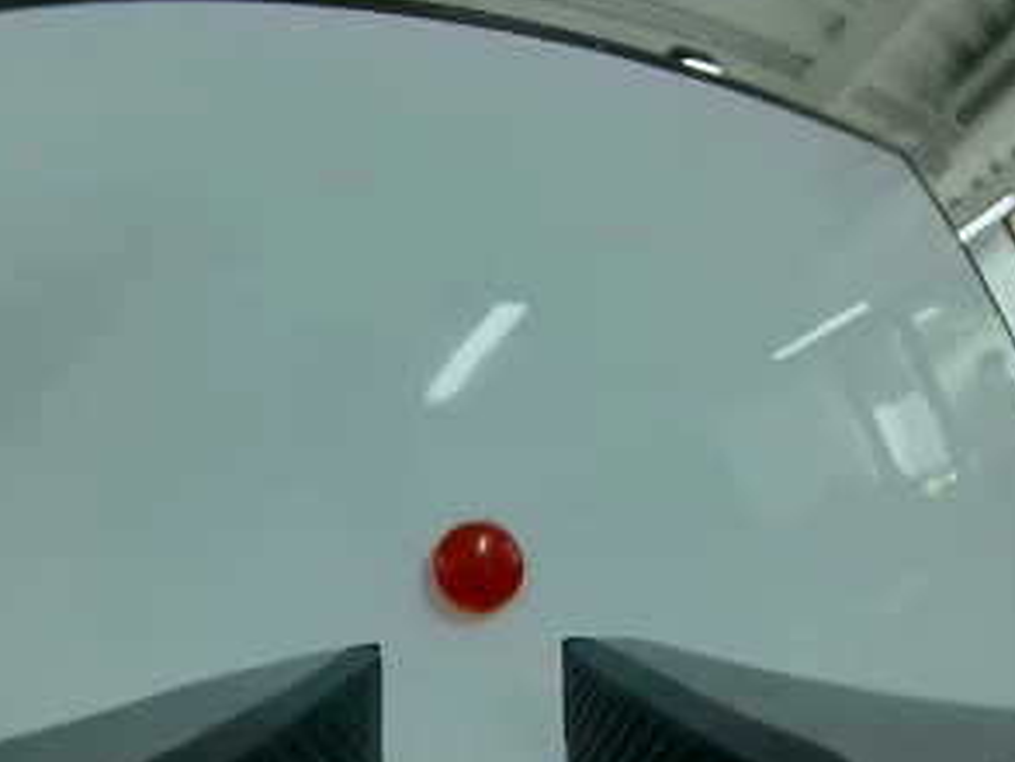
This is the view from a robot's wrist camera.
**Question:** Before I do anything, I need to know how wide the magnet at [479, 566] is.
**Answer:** 3.1 cm

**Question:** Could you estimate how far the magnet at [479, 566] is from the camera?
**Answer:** 16.5 cm

